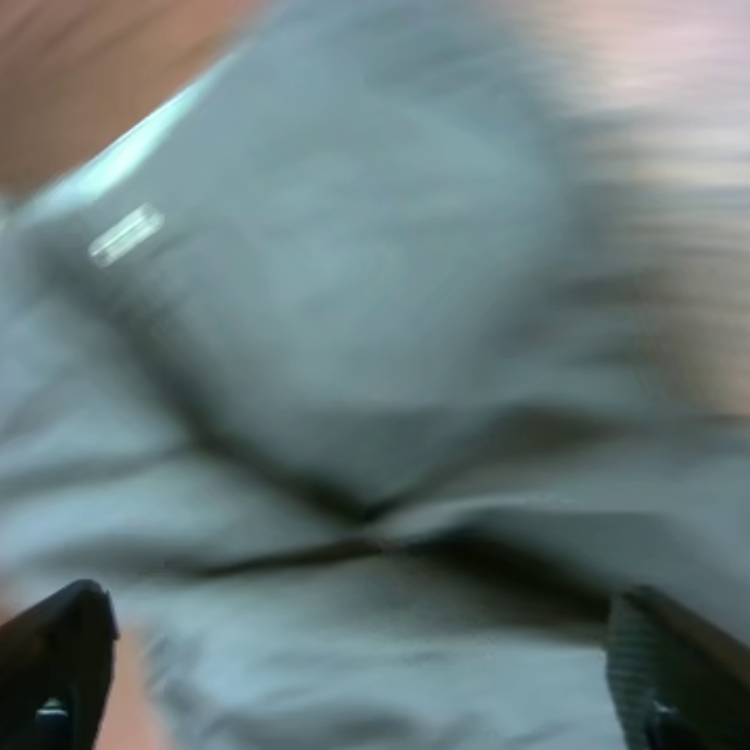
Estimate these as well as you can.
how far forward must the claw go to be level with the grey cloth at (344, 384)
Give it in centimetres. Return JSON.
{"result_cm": 22.2}

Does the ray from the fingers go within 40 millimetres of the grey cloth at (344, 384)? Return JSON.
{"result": false}

